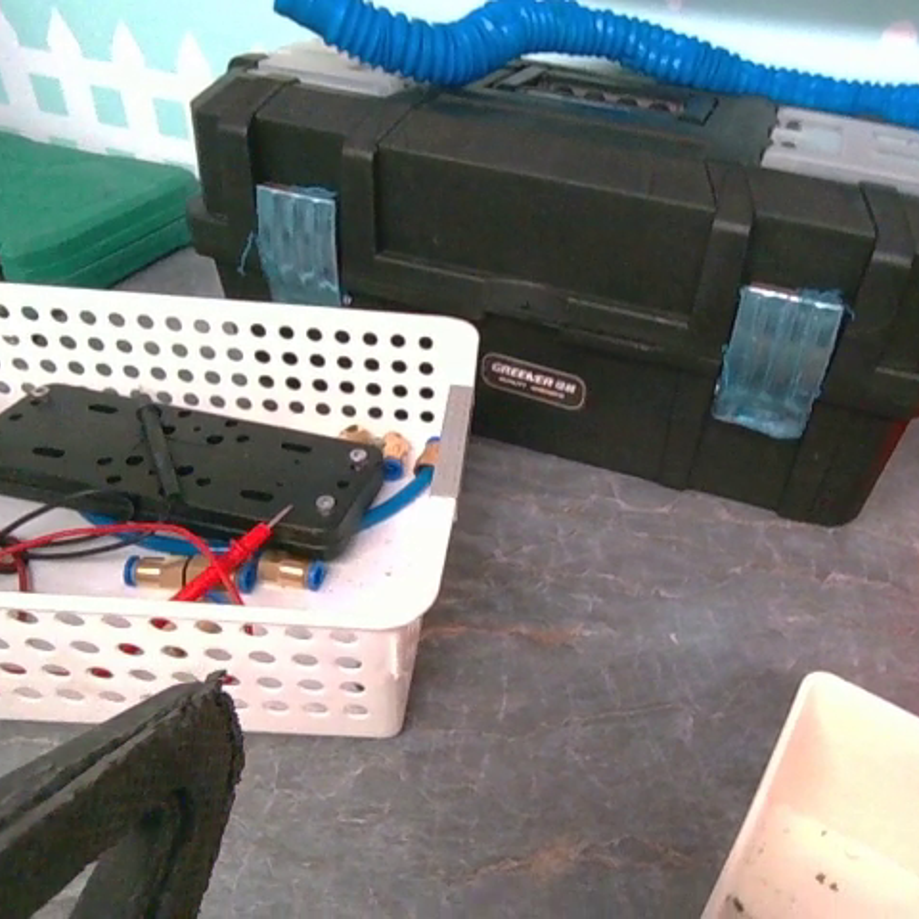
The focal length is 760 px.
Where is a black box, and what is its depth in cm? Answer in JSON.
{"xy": [592, 215], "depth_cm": 35.2}
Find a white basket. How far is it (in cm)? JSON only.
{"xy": [77, 650], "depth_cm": 25.9}
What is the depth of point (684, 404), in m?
0.40
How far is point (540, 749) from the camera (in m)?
0.31
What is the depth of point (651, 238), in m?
0.35
